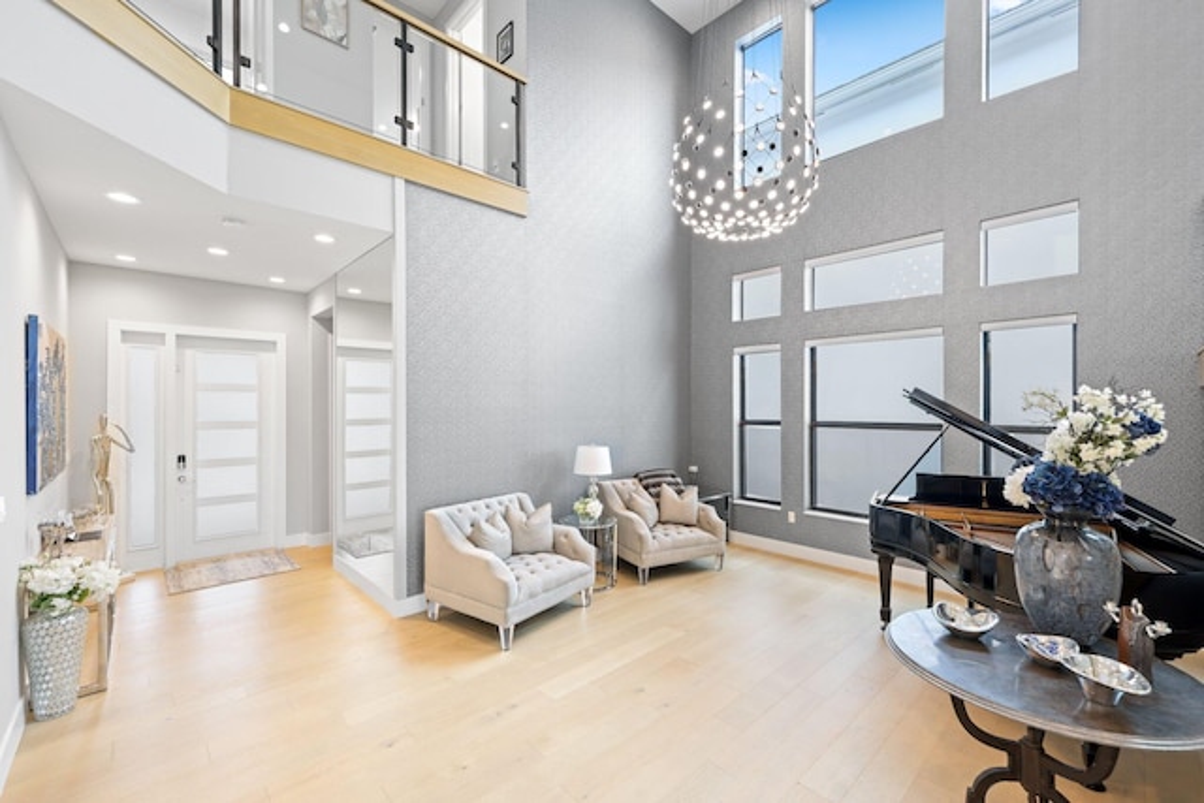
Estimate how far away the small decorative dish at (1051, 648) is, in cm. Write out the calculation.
Opposite edges: (1017, 642), (1079, 648)
Actual size ~ 22.9 cm
Apparent size = sqrt((1079 - 1017)**2 + (648 - 642)**2) = 62 px
Focal length ~ 530 px
Distance from the camera = focal length * actual size / apparent size = 530 * 22.9 / 62 = 195.8 cm
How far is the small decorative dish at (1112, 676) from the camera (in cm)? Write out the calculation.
Opposite edges: (1060, 663), (1152, 689)
Actual size ~ 31.1 cm
Apparent size = sqrt((1152 - 1060)**2 + (689 - 663)**2) = 96 px
Distance from the camera = focal length * actual size / apparent size = 530 * 31.1 / 96 = 171.7 cm
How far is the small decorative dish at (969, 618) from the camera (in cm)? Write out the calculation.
Opposite edges: (931, 610), (999, 621)
Actual size ~ 28.2 cm
Apparent size = sqrt((999 - 931)**2 + (621 - 610)**2) = 69 px
Distance from the camera = focal length * actual size / apparent size = 530 * 28.2 / 69 = 216.6 cm
